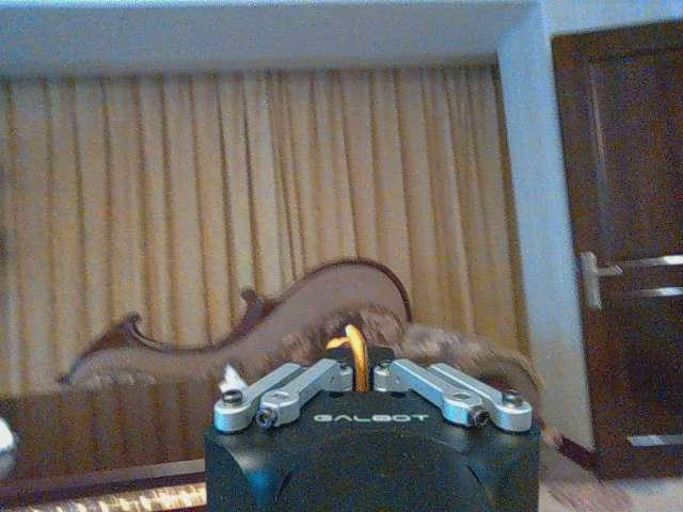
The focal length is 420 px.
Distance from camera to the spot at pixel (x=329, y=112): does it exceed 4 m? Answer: No
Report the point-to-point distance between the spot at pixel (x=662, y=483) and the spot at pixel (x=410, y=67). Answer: ~2.63 m
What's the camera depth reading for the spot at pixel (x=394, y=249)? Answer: ~2.72 m
